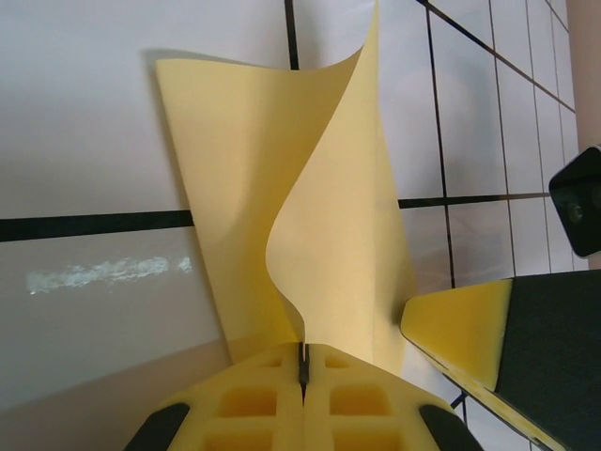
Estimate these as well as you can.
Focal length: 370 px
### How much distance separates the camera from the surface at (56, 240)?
7.0cm

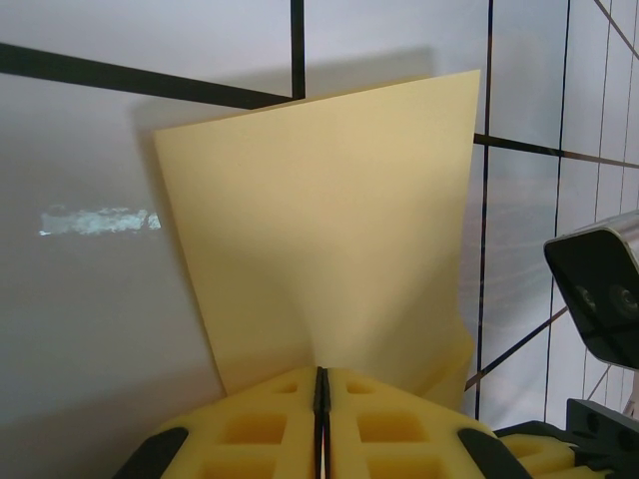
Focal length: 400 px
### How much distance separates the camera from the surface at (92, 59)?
6.0cm

